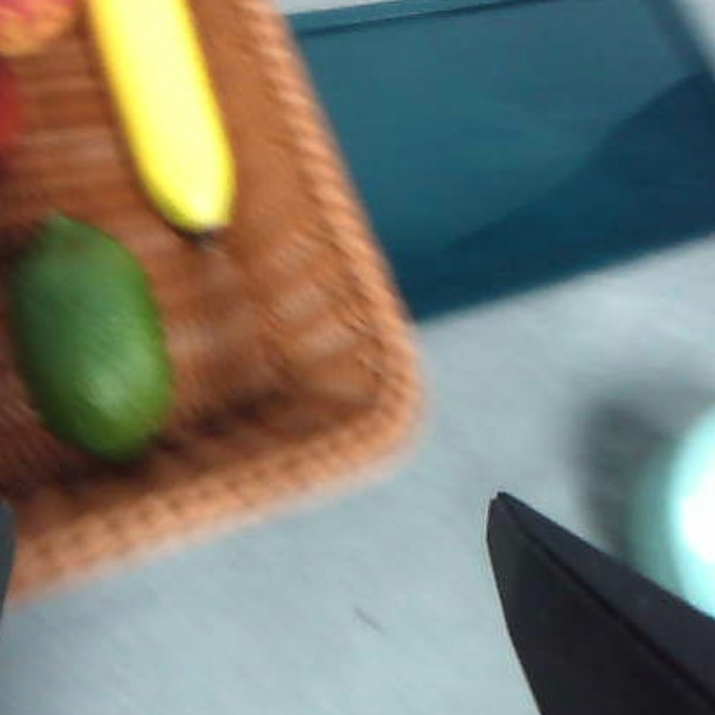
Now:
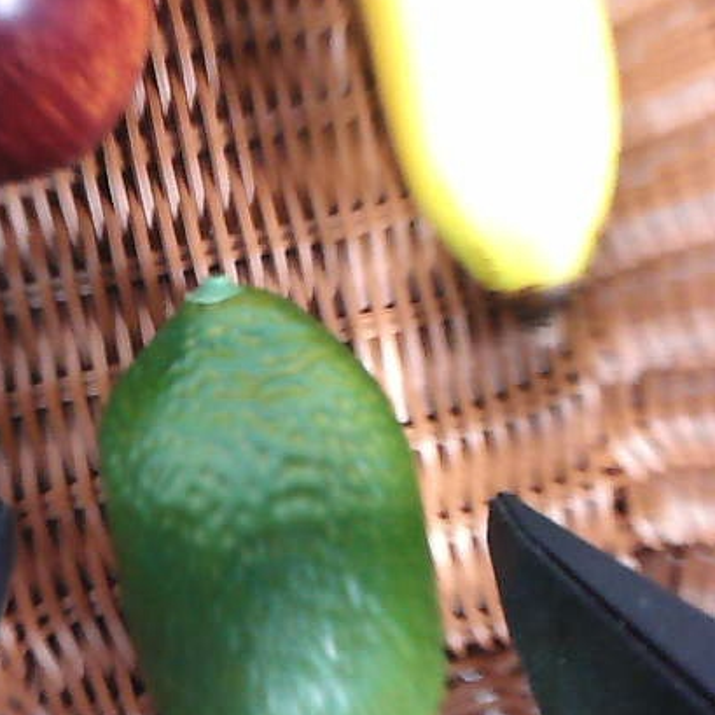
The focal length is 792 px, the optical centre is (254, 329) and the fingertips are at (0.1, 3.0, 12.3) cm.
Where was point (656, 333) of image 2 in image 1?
[262, 255]
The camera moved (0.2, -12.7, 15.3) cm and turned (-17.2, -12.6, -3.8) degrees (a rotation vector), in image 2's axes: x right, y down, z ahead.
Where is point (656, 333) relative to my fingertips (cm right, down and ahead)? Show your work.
Match in image 1: (262, 255)
Lens distortion: small
Corrected for the turn = (262, 255) rotated by (17.2, 12.6, 3.8) degrees = (463, 0)
Disparity in y = 0 − 333 = -333 px
Pixels from centre = 0 − 329 = -329 px
Depth = (focal length × move down − pixels from centre × move ahead) / disparity = (792 × (-12.7) − (-329) × 15.3) / (-333) = (-10058.4 − (-5033.7)) / (-333) = -5024.7 / (-333) = 15.1 cm
Right of the camera = (x − centre x) × depth / focal length = (656 − 254) × 15.1 / 792 = 7.7 cm
Down from the camera = (y − centre y) × depth / focal length = (333 − 329) × 15.1 / 792 = 0.1 cm
Offset = (right, down, depth) − fingertips = (7.7, 0.1, 15.1) − (0.1, 3.0, 12.3) = (7.6, -2.9, 2.8) cm
Between the fingers? no
